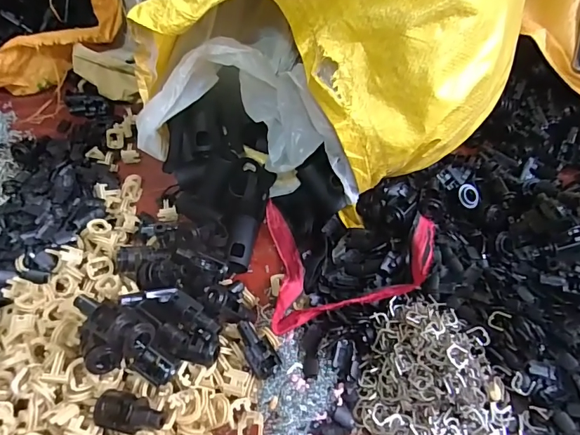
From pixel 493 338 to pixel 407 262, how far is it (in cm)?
10.6

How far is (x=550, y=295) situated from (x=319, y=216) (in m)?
0.241

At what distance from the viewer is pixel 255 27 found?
18.14 inches

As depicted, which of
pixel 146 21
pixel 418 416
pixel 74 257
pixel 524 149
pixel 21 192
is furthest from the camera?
pixel 524 149

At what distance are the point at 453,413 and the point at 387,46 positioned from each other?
0.323m

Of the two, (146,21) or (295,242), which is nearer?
(146,21)

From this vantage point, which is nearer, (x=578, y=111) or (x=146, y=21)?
(x=146, y=21)

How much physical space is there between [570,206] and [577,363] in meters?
0.162

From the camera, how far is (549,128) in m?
0.575

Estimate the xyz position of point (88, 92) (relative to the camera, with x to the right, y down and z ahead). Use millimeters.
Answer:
(-297, -183, 619)

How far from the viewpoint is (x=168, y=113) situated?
0.427 metres

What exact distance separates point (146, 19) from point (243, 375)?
0.303 metres

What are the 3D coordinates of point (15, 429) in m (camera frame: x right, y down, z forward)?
(-0.204, 0.157, 0.312)

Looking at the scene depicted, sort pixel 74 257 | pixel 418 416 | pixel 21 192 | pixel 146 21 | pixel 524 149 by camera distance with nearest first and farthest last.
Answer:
pixel 146 21
pixel 418 416
pixel 74 257
pixel 21 192
pixel 524 149

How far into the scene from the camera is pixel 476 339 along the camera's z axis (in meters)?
0.402

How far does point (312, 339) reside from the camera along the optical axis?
0.403 meters

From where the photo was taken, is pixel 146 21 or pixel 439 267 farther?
pixel 439 267

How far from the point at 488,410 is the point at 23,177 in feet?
1.831

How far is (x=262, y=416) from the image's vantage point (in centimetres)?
37.1

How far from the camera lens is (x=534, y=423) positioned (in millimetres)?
375

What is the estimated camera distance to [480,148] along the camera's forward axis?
1.942 ft

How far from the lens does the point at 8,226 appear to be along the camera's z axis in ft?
1.461

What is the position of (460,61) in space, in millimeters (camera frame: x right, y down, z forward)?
(147, -135, 363)
